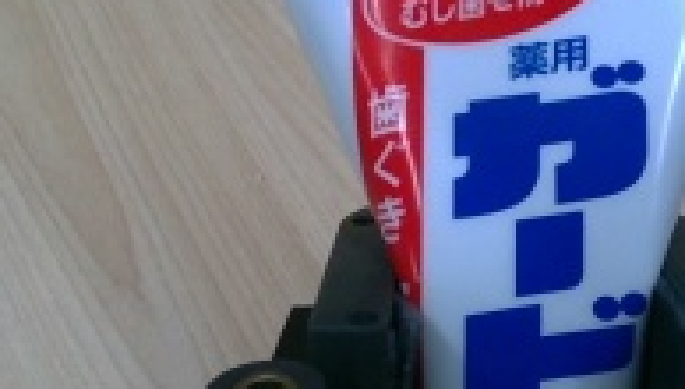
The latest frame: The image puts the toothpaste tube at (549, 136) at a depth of 71 millimeters.
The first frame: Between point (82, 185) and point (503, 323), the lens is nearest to point (503, 323).
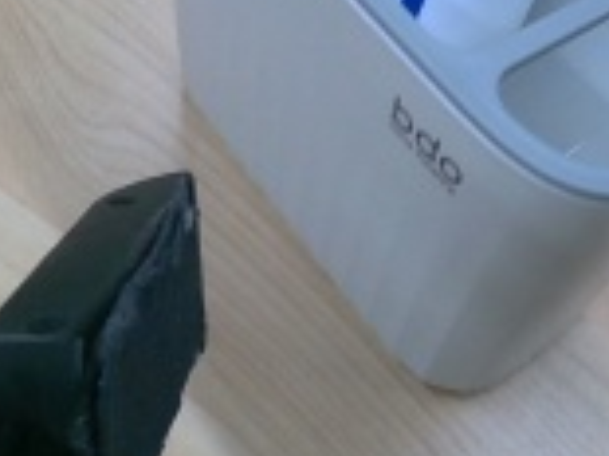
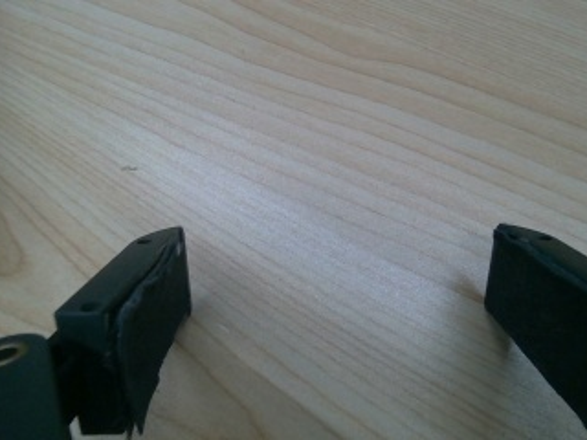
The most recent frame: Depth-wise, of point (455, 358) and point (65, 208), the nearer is point (455, 358).
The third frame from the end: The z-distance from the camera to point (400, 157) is 74 millimeters.
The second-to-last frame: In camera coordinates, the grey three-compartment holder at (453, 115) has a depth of 148 millimeters.
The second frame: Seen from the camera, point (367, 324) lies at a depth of 246 millimeters.
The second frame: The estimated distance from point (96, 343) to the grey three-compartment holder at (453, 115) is 93 millimeters.
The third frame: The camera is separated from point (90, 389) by 62 millimeters.
